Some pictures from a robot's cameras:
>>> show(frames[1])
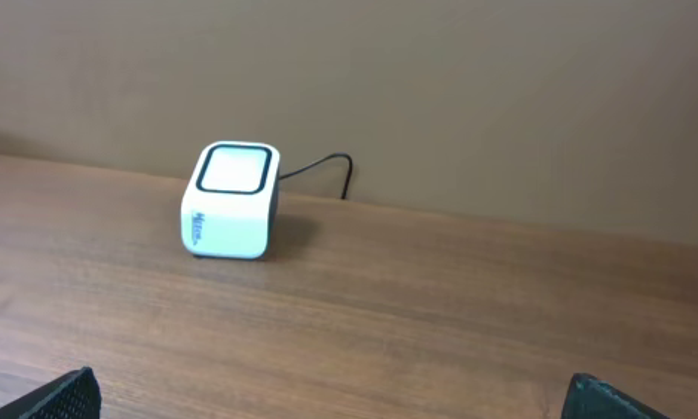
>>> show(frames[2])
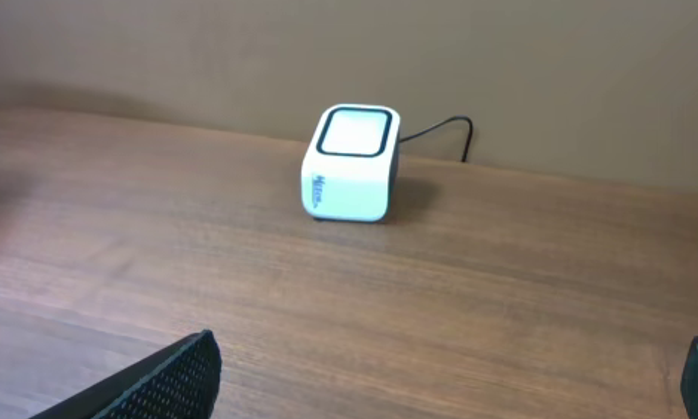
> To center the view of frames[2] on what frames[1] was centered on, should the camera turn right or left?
Right
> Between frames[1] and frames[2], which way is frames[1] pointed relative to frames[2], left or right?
Right
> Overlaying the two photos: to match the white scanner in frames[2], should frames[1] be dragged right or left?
Right
